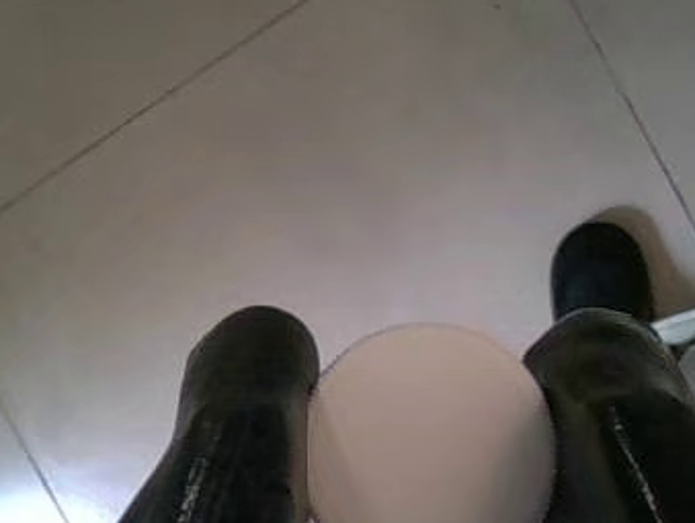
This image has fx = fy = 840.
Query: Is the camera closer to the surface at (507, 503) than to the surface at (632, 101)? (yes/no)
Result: yes
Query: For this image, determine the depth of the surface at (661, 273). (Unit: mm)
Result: Estimated at 611 millimeters.
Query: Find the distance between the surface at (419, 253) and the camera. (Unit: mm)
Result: Its depth is about 644 millimeters.
